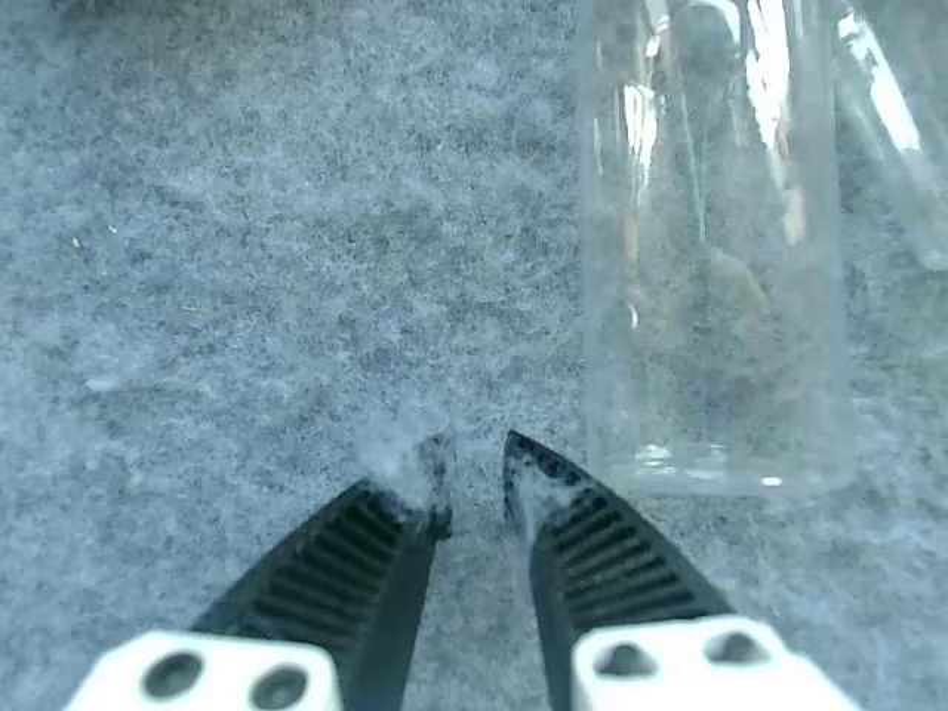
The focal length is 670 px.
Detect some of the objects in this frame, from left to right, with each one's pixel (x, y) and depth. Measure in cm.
- clear plastic bottle: [714, 332]; 13.2 cm
- clear plastic tube: [888, 64]; 13.3 cm

